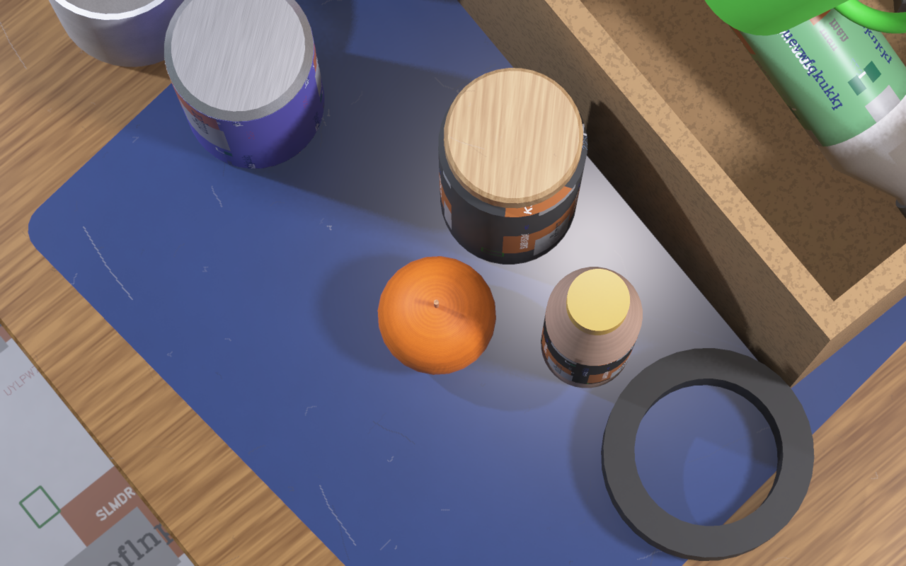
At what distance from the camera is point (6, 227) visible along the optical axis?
136.5cm

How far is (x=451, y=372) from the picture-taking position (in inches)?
52.10

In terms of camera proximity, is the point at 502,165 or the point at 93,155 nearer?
the point at 502,165

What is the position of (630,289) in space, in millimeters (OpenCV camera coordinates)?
(87, 3, 1259)

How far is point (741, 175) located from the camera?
4.480 ft

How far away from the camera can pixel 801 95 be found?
1299 millimetres

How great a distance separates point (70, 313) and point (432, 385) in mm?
194

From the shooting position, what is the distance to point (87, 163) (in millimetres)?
1371

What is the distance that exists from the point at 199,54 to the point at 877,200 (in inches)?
14.50

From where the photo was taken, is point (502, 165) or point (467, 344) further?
point (467, 344)

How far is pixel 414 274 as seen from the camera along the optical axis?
130.9cm

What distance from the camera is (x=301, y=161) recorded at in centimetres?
137.1

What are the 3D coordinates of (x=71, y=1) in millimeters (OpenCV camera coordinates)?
(-205, -151, 1384)

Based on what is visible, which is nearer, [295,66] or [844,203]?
[295,66]

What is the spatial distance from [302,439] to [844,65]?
33.8 centimetres

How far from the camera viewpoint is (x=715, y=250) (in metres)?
1.259

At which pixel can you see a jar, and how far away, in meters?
[511,165], 1.222 meters

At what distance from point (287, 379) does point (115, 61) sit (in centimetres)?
19.4
